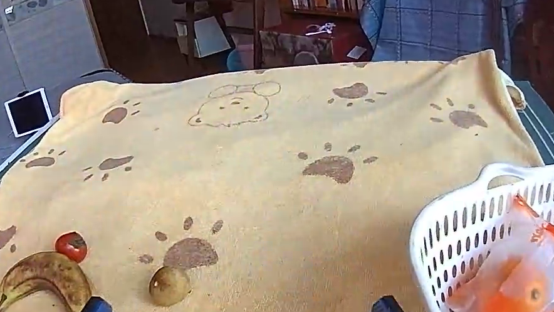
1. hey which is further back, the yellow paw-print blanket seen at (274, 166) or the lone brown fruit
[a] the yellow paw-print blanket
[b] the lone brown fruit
a
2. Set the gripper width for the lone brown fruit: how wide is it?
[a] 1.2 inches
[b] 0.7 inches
a
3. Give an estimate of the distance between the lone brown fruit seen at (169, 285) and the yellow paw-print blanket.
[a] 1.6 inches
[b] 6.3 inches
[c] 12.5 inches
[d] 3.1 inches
b
